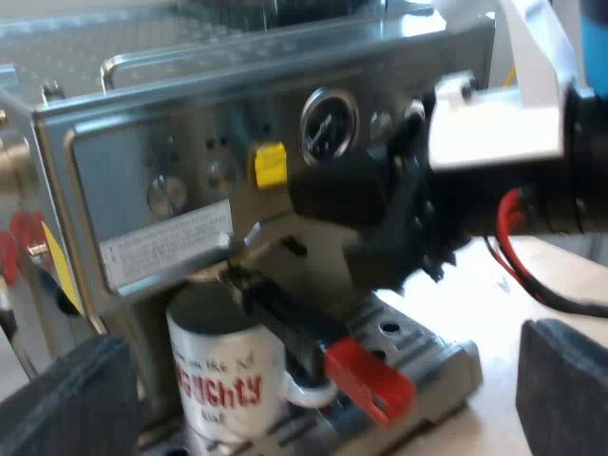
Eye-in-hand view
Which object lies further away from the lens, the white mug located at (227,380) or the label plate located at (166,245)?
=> The white mug is farther.
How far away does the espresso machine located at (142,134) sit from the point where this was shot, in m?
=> It's roughly 0.256 m from the lens.
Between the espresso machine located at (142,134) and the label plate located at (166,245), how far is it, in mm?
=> About 57 mm, straight-line.
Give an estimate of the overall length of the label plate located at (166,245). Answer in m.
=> I'd say 0.069 m.
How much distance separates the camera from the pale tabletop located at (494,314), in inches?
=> 25.1 in or so.
